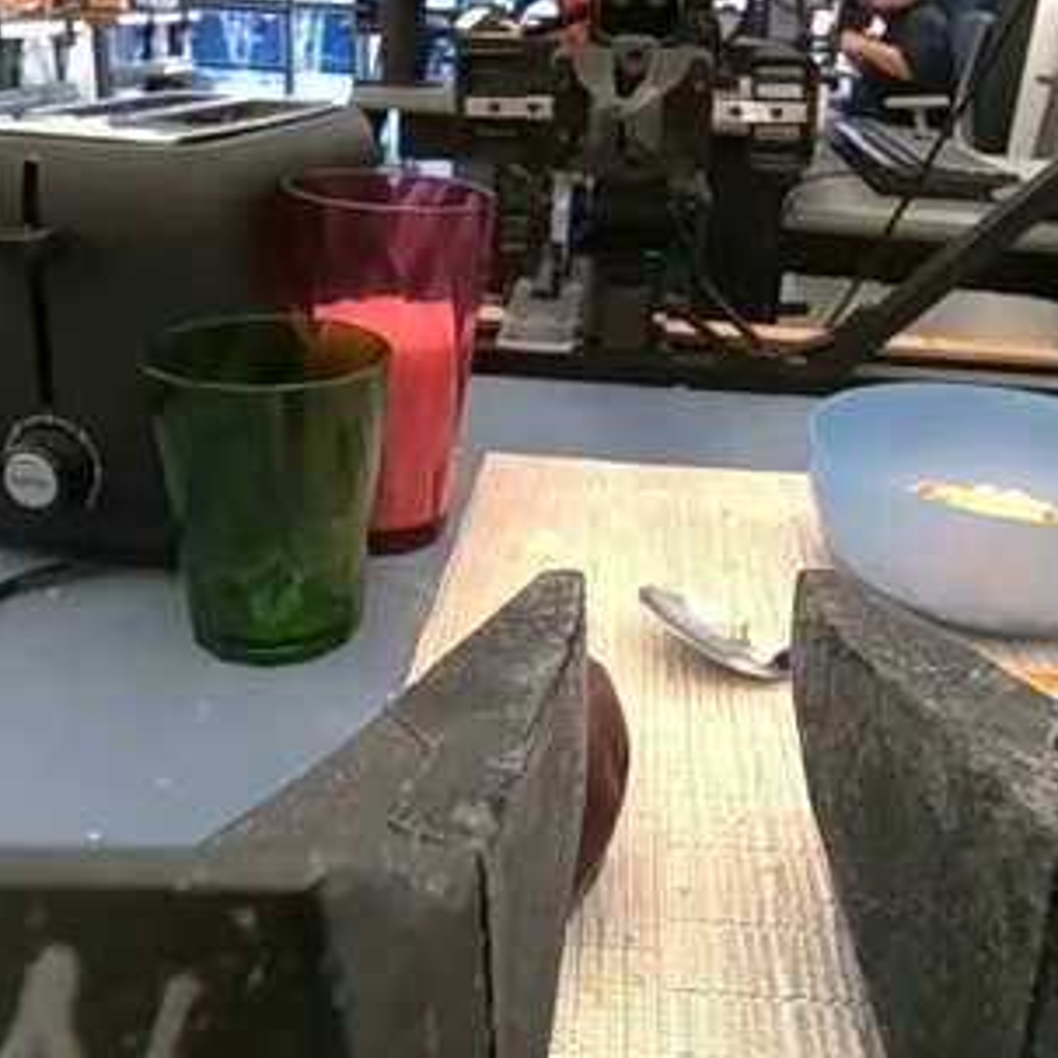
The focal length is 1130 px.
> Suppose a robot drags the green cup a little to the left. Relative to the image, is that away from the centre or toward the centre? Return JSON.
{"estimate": "away from the centre"}
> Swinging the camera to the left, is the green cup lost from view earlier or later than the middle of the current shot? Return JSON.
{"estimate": "later"}
